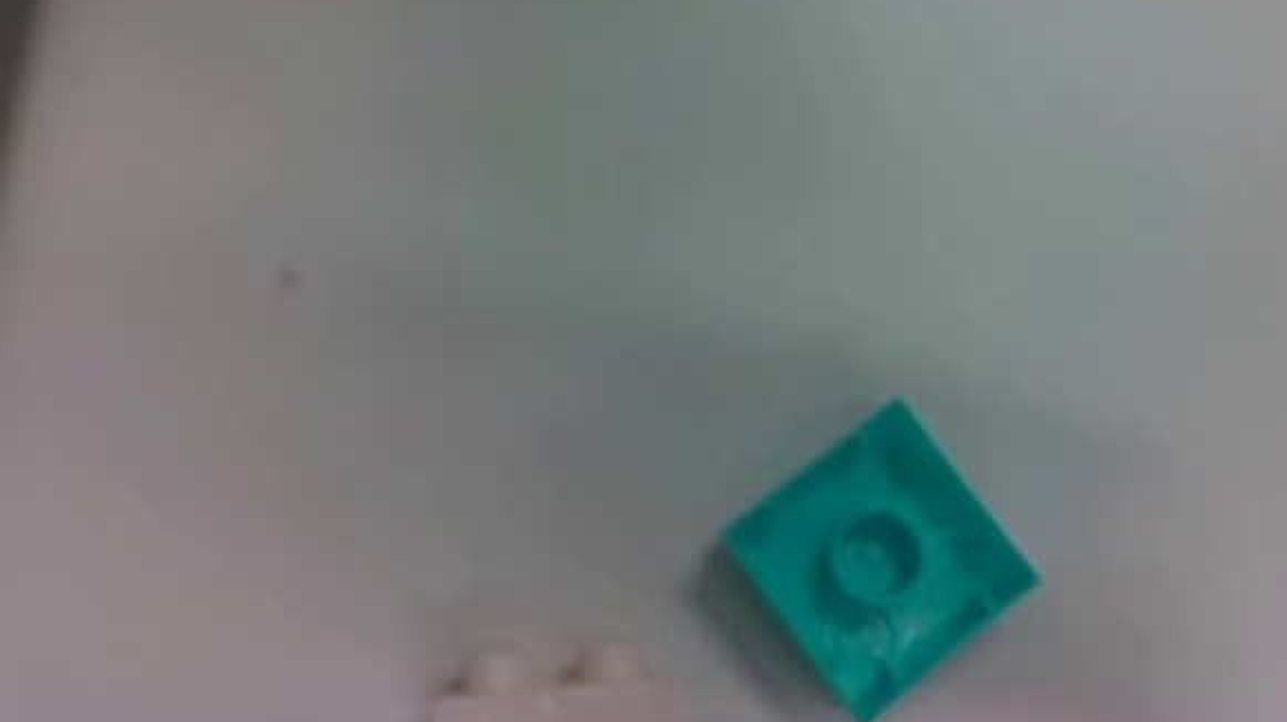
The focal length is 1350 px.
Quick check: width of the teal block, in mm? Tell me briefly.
Somewhere near 31 millimetres.

